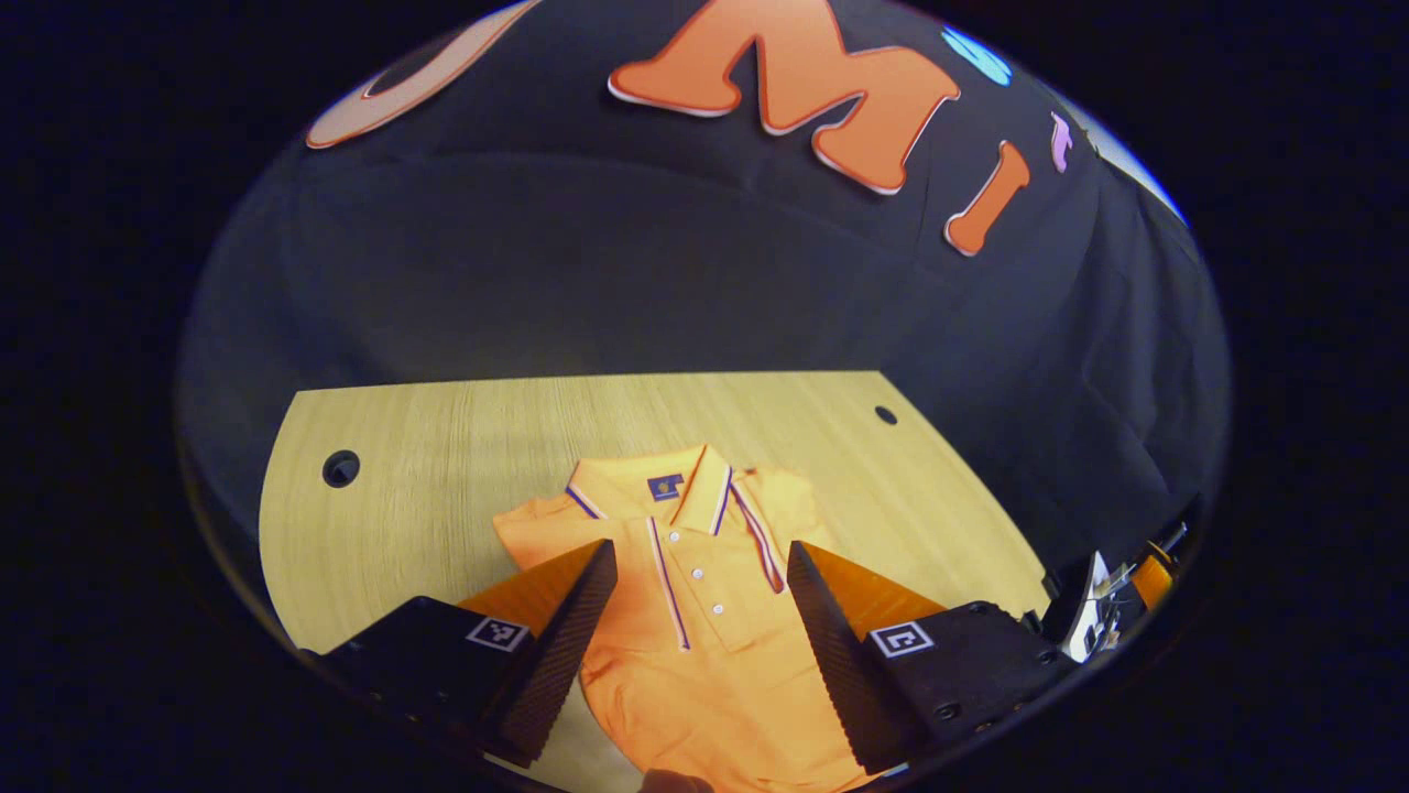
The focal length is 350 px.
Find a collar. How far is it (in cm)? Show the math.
Pixel: (667, 486)
Edges: (575, 469), (727, 491)
Size in the image = sqrt((727 - 575)^2 + (491 - 469)^2) = 154 px
True size ≈ 15.4 cm
Depth = focal length * true size / size in the image = 350 * 15.4 / 154 = 35.0 cm
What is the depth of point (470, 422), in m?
0.332
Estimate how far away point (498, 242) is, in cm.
25.8
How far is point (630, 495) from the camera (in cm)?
32.1
